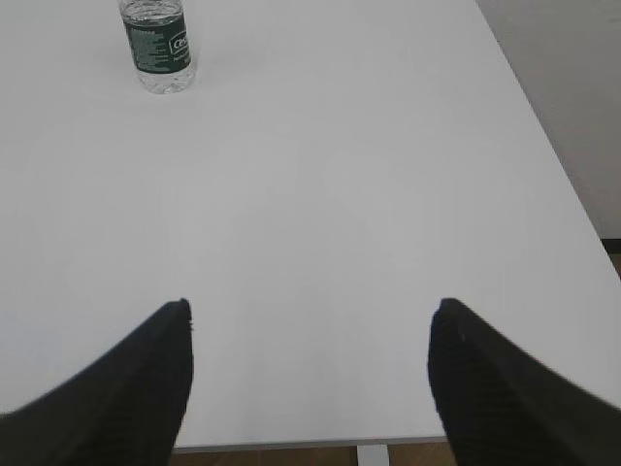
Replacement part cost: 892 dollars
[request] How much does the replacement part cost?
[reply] 892 dollars
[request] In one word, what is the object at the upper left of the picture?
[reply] Bottle
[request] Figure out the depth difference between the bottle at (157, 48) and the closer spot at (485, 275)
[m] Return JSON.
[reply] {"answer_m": 0.101}
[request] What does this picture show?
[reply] A clear plastic bottle with a dark green label stands near the far edge of a mostly empty white table, with two dark gripper fingers in the foreground.
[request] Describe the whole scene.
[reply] A plain white tabletop fills most of the view, and a clear bottle with a dark green label stands on it at the upper left, partly cut off by the top of the frame. Two dark, blurry gripper fingers reach in from the bottom corners. A grey surface is visible beyond the table's right edge.
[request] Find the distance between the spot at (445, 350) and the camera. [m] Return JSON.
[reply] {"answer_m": 0.106}
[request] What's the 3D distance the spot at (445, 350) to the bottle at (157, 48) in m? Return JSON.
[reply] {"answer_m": 0.471}
